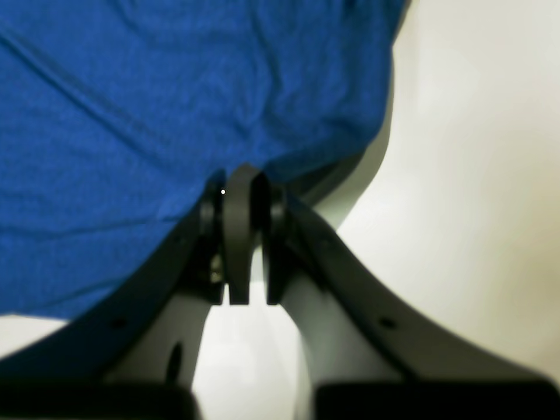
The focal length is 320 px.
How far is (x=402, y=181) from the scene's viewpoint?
0.172m

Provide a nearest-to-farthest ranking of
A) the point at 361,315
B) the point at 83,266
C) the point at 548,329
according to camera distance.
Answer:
the point at 361,315 < the point at 548,329 < the point at 83,266

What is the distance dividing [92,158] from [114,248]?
7.5 cm

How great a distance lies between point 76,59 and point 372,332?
1.035ft

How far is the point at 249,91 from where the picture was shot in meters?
0.207

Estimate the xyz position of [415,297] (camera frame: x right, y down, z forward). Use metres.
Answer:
(0.068, 0.044, 0.163)

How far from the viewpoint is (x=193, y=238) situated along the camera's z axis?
8.5 cm

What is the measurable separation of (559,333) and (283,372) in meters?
0.131

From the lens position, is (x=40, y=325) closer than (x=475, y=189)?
No

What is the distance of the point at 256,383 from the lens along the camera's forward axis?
18.1 centimetres

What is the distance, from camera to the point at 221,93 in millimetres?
215

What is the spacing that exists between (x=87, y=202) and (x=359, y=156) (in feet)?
0.658

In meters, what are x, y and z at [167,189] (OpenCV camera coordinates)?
(-0.078, -0.014, 0.220)

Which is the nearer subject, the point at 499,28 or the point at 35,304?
the point at 499,28

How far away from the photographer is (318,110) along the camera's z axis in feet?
0.618

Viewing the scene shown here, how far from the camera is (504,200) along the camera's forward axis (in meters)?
0.157

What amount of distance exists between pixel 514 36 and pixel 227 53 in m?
0.165

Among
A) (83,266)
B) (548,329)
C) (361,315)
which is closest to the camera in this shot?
(361,315)

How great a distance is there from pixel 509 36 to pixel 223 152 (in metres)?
0.169

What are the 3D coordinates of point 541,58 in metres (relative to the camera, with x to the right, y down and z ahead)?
(0.129, -0.075, 0.160)

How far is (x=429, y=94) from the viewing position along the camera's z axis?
0.174 m

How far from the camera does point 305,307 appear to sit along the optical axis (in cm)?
8.3

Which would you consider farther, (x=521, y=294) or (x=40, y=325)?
(x=40, y=325)
